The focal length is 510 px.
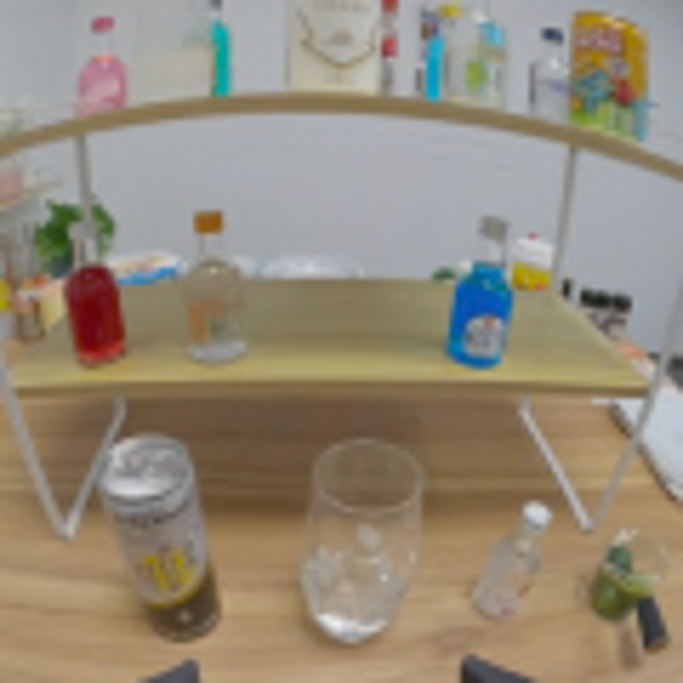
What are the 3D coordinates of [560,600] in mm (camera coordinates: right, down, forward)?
(179, 198, 329)

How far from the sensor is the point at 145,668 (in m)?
0.262

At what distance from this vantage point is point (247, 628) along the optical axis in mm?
301

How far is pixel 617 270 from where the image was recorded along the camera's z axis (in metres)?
2.268

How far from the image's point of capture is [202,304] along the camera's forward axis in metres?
0.298

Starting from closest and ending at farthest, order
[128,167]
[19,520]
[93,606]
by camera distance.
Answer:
1. [93,606]
2. [19,520]
3. [128,167]

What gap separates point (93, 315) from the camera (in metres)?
0.299

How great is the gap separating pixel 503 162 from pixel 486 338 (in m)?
1.987

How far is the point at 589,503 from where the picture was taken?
0.434 m

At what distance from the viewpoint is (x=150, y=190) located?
6.465ft

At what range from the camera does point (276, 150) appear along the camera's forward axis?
1.951 metres

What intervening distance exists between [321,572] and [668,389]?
2.203 feet

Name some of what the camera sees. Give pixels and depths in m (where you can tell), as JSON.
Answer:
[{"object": "red bottle", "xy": [99, 310], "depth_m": 0.299}, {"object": "blue bottle", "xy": [480, 315], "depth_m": 0.312}, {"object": "two-tier wooden shelf", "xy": [338, 338], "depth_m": 0.359}, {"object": "clear glass", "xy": [361, 543]}, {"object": "small clear bottle", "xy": [509, 560]}]

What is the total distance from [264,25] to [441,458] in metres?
1.923

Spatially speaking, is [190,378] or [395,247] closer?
[190,378]

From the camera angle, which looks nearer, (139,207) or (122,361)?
(122,361)

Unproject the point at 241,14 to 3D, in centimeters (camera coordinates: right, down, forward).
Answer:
(-37.5, -137.6, 167.2)

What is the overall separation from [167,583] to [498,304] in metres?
0.267
